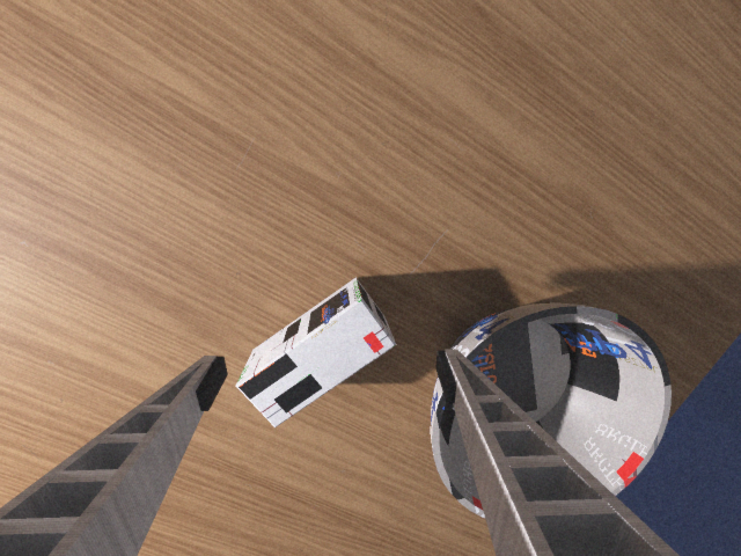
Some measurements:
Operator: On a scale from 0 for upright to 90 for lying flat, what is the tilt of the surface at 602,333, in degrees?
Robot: 21 deg
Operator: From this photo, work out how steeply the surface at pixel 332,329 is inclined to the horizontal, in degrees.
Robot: 1 deg
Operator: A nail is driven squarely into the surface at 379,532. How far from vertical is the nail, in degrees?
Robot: 0 deg
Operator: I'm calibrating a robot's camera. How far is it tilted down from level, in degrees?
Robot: 75 deg
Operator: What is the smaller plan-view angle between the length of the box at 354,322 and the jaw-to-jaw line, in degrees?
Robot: 34 deg
